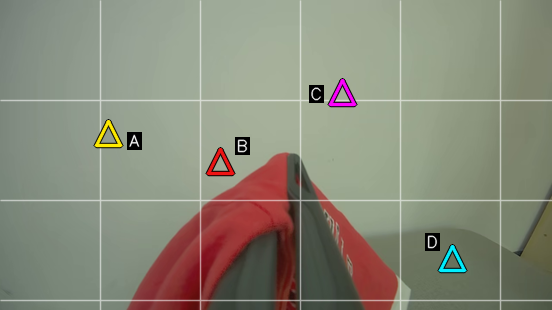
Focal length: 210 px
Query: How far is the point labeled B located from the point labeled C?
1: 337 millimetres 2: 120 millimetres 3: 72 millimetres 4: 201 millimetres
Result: 1
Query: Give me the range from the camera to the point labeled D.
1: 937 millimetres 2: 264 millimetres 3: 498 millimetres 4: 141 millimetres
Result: 3
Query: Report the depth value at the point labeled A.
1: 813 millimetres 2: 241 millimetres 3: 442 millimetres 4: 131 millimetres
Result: 3
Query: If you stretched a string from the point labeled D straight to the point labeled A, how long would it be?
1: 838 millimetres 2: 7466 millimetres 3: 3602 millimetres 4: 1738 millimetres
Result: 1
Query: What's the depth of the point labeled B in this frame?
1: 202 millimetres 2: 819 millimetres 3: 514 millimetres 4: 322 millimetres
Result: 3
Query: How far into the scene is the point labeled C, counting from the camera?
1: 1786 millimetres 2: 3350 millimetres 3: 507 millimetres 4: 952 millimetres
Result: 3
